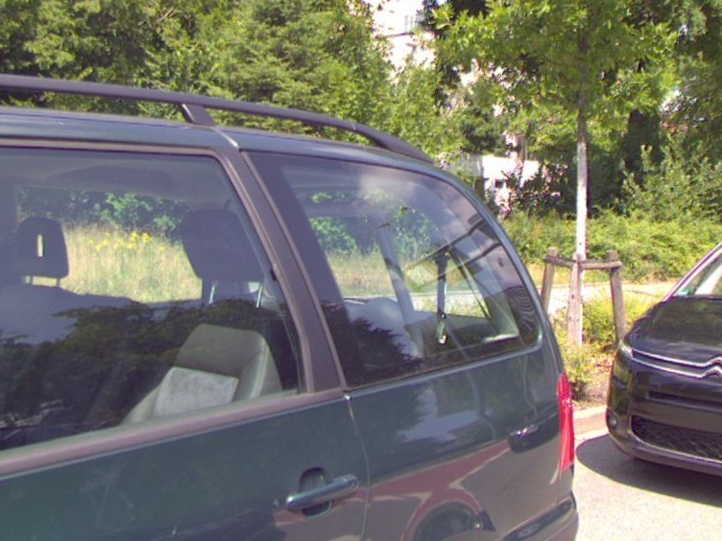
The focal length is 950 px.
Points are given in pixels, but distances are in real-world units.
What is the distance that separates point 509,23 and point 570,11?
57cm

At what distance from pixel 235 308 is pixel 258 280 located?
0.48 ft

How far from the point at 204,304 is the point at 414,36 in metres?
6.10

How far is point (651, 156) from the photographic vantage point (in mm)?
26367

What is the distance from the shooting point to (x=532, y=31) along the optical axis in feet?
28.9

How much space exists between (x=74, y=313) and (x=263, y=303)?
0.74 m

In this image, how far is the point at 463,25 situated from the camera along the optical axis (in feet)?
28.4

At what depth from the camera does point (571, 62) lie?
905cm

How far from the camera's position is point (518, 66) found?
9.01 meters

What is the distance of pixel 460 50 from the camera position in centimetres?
903

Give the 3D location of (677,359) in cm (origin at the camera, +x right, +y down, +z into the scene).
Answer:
(177, 48, 566)

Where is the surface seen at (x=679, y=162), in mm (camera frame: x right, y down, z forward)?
(7939, -2665, 25046)

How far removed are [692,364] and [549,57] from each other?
416cm

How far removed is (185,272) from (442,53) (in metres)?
7.37

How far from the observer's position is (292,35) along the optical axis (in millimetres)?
20324

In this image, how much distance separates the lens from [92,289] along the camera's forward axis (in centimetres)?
269

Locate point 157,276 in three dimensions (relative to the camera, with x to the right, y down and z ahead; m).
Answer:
(-0.47, 0.01, 2.17)

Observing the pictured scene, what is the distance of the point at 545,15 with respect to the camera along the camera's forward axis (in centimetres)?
862
